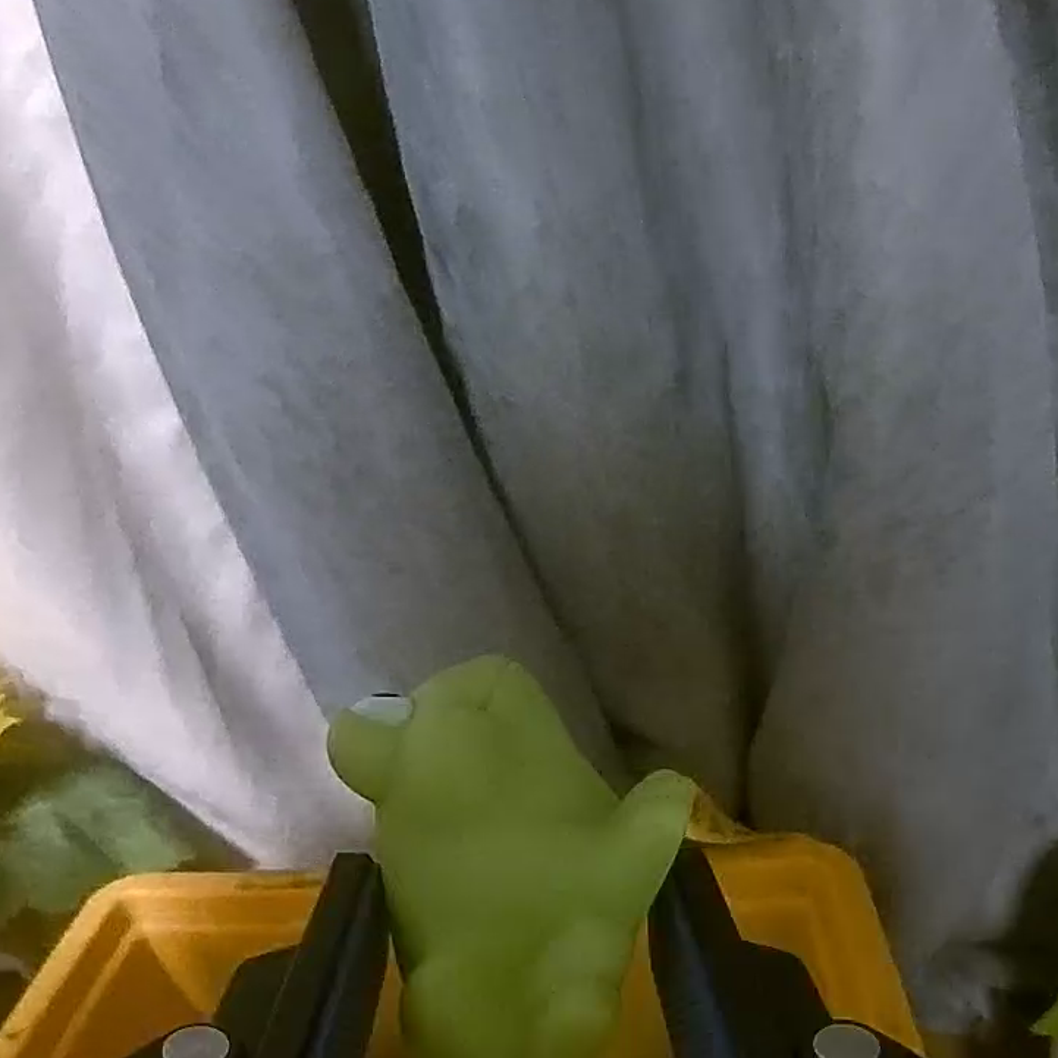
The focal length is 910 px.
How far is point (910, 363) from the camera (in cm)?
21.5
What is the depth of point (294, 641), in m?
0.413
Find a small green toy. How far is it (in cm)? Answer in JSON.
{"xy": [521, 873], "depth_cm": 10.4}
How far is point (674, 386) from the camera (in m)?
0.283
